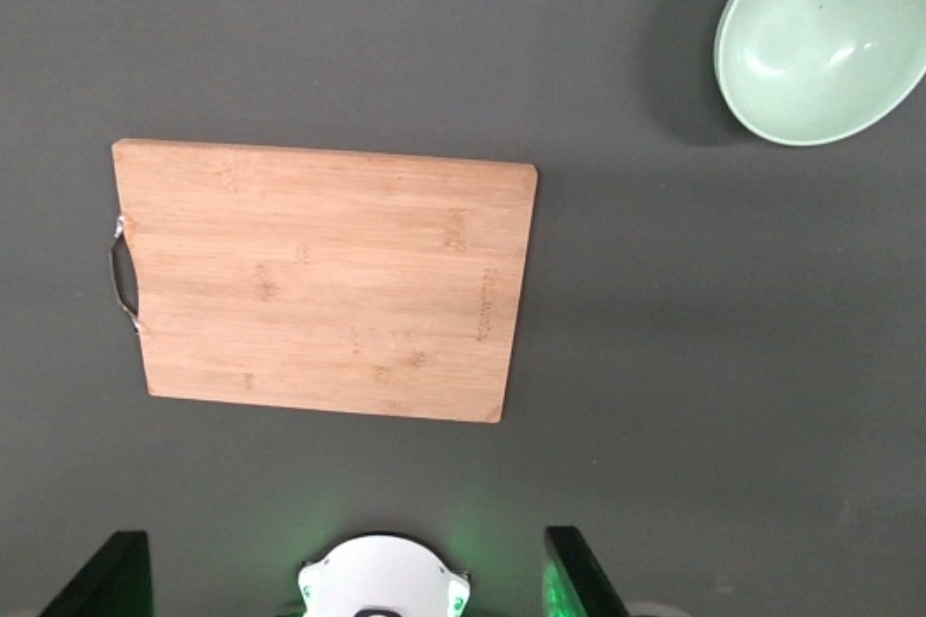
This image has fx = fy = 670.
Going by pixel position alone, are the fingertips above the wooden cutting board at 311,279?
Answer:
no
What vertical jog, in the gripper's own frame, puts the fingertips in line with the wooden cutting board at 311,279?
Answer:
up: 2.3 in
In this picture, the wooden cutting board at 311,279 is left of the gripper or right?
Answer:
left
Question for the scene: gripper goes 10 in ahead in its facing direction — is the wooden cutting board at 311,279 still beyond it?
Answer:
yes
